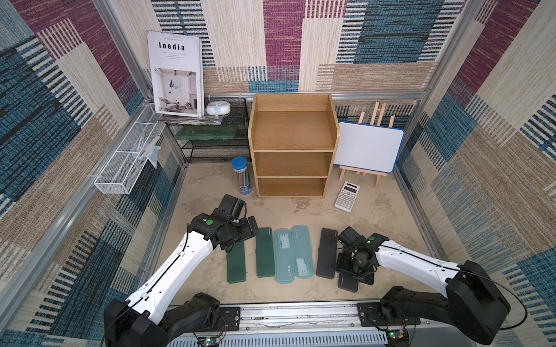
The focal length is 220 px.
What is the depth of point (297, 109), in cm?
95.3
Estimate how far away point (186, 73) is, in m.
0.794
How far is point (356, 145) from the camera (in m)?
1.001
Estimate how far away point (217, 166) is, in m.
1.212
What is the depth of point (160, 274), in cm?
43.8
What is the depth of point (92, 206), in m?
0.667
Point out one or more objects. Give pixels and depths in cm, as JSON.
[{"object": "white wire basket", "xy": [117, 177], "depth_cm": 70.9}, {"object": "black wire rack", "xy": [230, 140], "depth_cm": 95.9}, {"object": "Inedia white magazine", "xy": [178, 72], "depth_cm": 79.3}, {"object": "blue lid cylindrical canister", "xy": [239, 164], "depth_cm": 93.8}, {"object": "white calculator", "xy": [346, 199], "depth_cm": 104.2}, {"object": "whiteboard on wooden easel", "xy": [373, 148], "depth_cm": 101.1}]
